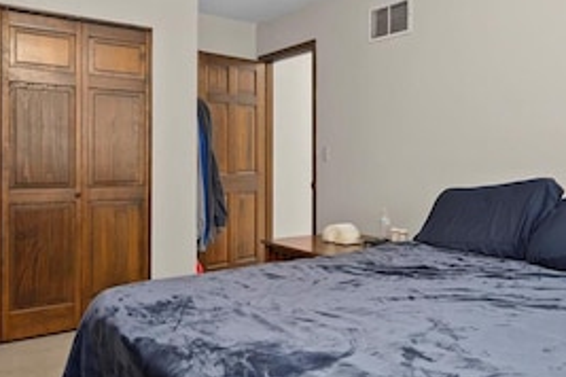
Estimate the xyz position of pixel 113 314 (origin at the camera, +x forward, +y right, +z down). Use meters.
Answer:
(1.76, -0.52, 0.39)

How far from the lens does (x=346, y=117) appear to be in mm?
4156

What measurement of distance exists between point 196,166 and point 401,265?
92.0 inches

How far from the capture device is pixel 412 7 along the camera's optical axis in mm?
3559

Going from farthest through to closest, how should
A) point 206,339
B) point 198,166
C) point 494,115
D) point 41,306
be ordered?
1. point 198,166
2. point 41,306
3. point 494,115
4. point 206,339

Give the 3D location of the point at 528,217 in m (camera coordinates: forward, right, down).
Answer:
(2.53, 1.20, 0.13)

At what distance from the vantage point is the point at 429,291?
1.92m

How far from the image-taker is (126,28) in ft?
13.0

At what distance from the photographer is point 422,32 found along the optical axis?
11.5 feet

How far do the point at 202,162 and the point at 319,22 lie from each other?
63.1 inches

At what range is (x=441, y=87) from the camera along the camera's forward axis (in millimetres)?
3387

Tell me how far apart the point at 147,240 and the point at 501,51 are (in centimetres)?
279

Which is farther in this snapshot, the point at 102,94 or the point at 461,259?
the point at 102,94

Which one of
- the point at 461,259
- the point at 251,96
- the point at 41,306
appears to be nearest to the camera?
the point at 461,259

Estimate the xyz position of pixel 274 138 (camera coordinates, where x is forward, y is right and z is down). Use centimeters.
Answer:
(610, -7, -59)

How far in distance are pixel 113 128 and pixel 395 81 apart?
2.05 meters

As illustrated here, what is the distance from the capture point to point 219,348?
137 centimetres

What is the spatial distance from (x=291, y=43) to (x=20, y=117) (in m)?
2.33

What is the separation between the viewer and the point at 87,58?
12.5 feet

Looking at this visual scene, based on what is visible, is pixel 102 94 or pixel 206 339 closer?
pixel 206 339

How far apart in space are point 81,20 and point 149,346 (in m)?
2.97

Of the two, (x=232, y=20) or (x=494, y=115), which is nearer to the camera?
(x=494, y=115)

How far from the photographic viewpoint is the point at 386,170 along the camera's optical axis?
12.6ft
